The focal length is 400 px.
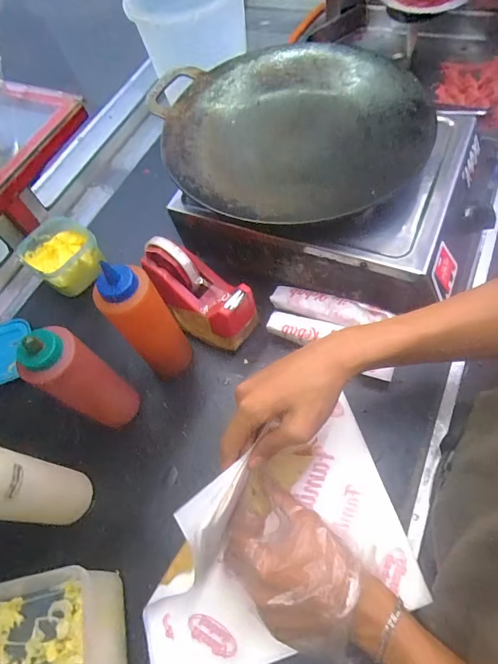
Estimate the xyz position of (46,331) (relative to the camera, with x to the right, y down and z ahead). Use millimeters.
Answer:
(-190, 0, 376)

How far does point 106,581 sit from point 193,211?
0.438m

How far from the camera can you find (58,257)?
624 mm

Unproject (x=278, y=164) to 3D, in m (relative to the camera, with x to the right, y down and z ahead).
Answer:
(0.035, -0.204, 0.486)

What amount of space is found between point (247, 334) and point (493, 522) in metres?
0.331

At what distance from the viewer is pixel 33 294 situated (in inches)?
25.56

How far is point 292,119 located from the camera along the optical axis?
0.511 m

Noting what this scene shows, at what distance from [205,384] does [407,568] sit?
0.300m

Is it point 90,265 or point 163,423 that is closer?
point 163,423

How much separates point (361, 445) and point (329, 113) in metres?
0.408

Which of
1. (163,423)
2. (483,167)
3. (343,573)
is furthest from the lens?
(483,167)

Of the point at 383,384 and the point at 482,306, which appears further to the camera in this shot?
the point at 383,384

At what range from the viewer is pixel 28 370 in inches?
14.50

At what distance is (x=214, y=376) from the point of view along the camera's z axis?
52.6 centimetres

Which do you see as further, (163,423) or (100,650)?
(163,423)

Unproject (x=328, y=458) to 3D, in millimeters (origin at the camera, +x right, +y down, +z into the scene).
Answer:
(91, 145, 458)

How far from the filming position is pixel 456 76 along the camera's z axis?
660 millimetres

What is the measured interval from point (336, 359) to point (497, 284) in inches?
6.62

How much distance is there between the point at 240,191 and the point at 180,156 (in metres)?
0.096

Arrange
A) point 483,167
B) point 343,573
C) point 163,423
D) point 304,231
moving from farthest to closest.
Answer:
point 483,167
point 163,423
point 304,231
point 343,573

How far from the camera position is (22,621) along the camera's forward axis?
16.54 inches

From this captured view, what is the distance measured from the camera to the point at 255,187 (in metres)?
0.469

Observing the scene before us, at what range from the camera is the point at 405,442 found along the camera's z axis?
46.6 centimetres
